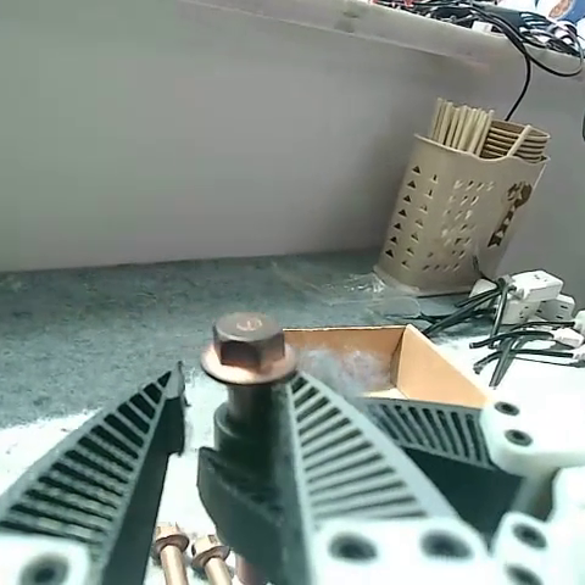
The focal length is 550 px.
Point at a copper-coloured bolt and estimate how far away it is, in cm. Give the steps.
Pixel: (210, 553)
Endpoints: (193, 561), (225, 559)
Size in the image = sqrt((225 - 193)**2 + (561 - 559)**2) = 32 px
True size ~ 1.5 cm
Distance = focal length * true size / size in the image = 550 * 1.5 / 32 = 25.8 cm
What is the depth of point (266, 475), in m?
0.122
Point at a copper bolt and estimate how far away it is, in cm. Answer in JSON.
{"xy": [170, 545], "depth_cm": 26.5}
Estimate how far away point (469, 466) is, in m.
0.123
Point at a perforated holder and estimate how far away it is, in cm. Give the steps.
Pixel: (460, 201)
Endpoints: (436, 292), (478, 157)
Size in the image = sqrt((478 - 436)**2 + (292 - 157)**2) = 141 px
True size ~ 15.4 cm
Distance = focal length * true size / size in the image = 550 * 15.4 / 141 = 60.1 cm
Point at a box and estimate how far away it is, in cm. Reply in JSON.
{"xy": [418, 374], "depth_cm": 41.4}
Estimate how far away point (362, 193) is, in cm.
64.9
